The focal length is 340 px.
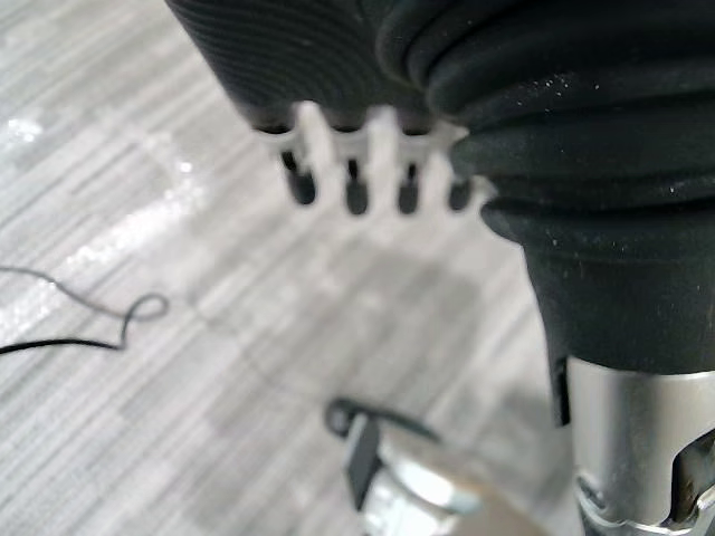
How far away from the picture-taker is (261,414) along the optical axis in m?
0.513

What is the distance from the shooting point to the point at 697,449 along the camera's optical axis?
0.247ft

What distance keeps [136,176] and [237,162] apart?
6.55 inches

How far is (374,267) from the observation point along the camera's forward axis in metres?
0.573

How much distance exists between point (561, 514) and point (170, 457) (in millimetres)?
588

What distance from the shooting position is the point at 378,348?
0.546 metres

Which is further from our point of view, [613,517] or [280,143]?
[280,143]

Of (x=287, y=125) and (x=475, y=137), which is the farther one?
(x=287, y=125)

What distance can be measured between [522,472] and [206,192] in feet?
2.231

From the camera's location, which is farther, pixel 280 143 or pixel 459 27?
pixel 280 143

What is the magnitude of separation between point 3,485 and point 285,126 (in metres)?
0.680

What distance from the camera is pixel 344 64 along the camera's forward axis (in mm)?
79

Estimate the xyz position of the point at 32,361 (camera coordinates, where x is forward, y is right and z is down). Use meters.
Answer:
(0.502, -0.493, 0.123)

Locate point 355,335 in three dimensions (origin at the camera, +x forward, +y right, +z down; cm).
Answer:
(54.8, -1.8, 9.3)

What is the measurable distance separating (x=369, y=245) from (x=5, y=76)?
0.731 m

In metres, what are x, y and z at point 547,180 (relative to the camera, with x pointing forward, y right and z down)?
(0.060, 0.032, -0.017)

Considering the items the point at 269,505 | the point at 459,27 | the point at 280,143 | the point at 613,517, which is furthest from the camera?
the point at 269,505

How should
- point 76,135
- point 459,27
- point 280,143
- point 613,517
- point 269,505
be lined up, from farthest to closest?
1. point 76,135
2. point 269,505
3. point 280,143
4. point 613,517
5. point 459,27

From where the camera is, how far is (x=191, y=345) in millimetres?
525

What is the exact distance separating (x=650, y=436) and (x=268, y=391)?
512mm

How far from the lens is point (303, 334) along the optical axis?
542 mm

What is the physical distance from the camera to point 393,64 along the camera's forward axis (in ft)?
0.228

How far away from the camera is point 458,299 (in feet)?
1.878
